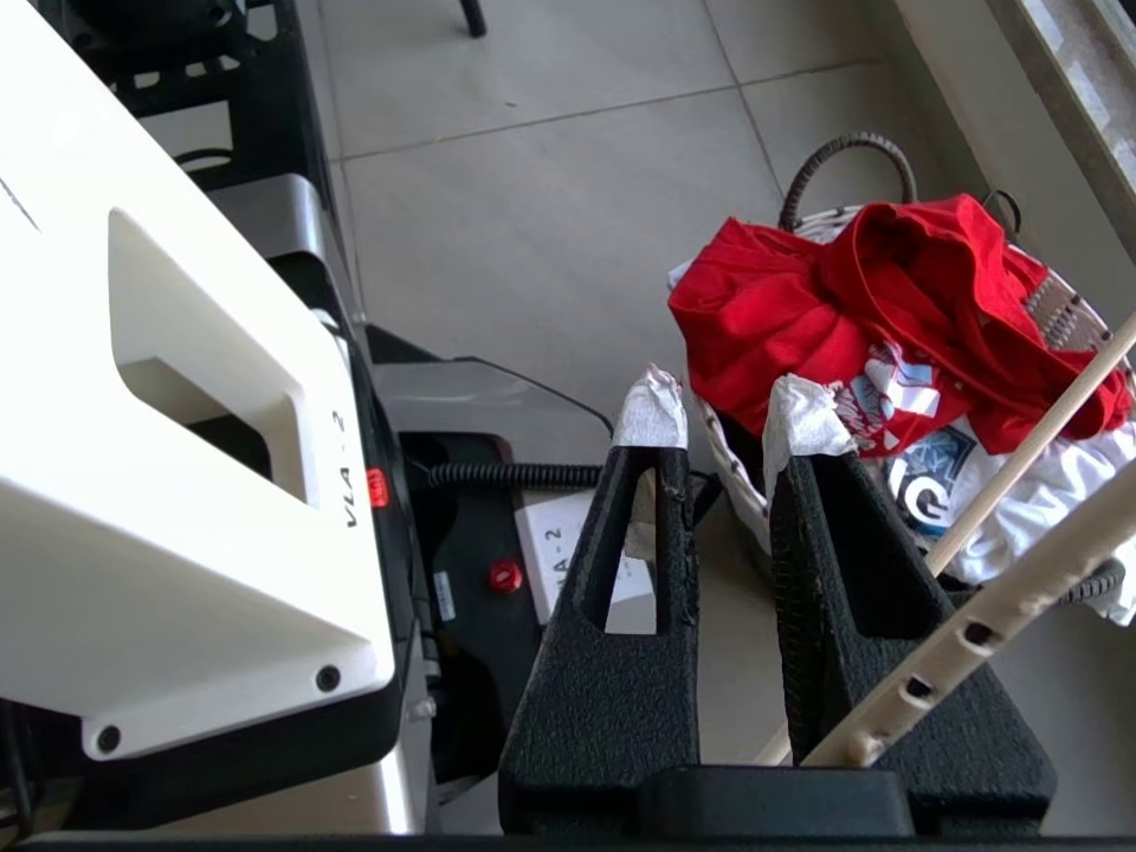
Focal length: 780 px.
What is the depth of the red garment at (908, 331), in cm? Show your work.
Actual span ≈ 26.8 cm
Opposite edges: (689, 353), (1031, 319)
Span in pixels = √((1031 - 689)² + (353 - 319)²) = 344 px
Depth = focal length × actual span / span in pixels = 780 × 26.8 / 344 = 60.8 cm
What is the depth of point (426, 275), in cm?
107.0
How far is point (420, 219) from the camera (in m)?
1.102
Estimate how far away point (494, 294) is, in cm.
105.9
